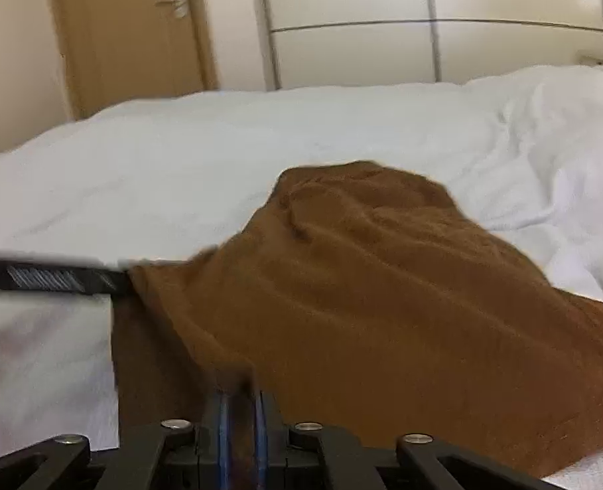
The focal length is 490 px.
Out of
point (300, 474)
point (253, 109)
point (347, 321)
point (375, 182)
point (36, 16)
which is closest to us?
point (300, 474)

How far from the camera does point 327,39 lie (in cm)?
221.8

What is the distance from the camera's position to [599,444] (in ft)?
0.58

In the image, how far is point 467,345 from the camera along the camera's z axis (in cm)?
22.6

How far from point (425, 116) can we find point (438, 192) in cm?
48.3

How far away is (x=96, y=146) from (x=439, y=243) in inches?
29.67

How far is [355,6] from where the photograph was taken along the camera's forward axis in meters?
2.12

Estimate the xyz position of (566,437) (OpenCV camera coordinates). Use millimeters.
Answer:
(119, 80, 182)

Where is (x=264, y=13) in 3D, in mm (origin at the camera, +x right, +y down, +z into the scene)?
(-155, -1144, 2229)

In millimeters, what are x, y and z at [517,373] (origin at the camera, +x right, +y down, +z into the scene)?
(102, 57, 209)

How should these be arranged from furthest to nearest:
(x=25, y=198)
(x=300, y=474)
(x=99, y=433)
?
(x=25, y=198) > (x=99, y=433) > (x=300, y=474)

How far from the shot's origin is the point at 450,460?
0.265ft

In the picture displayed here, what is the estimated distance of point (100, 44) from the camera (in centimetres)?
233.4

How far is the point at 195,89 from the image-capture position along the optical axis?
7.752 feet

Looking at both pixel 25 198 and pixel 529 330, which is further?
pixel 25 198

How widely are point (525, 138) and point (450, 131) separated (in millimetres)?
142

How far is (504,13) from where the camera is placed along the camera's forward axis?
1.96 m

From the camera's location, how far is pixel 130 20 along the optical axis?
2.25 meters

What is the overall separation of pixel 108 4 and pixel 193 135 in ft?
6.18

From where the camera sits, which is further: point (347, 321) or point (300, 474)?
point (347, 321)

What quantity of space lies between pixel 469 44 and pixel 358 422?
2275 mm

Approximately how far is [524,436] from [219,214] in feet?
1.43

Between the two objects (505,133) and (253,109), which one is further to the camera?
(253,109)
